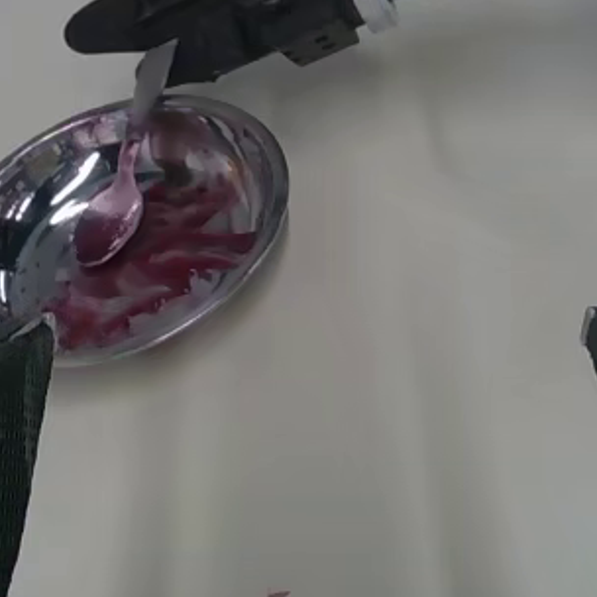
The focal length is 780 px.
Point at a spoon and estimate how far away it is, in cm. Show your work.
Position in the image: (112, 201)
Edge pixels: (91, 266), (178, 45)
Span in the image = sqrt((178 - 91)^2 + (266 - 45)^2) = 238 px
Actual span ≈ 9.4 cm
Distance = focal length * actual span / span in the image = 780 * 9.4 / 238 = 30.8 cm
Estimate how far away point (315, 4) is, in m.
0.280
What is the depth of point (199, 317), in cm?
25.3
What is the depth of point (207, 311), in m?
0.254
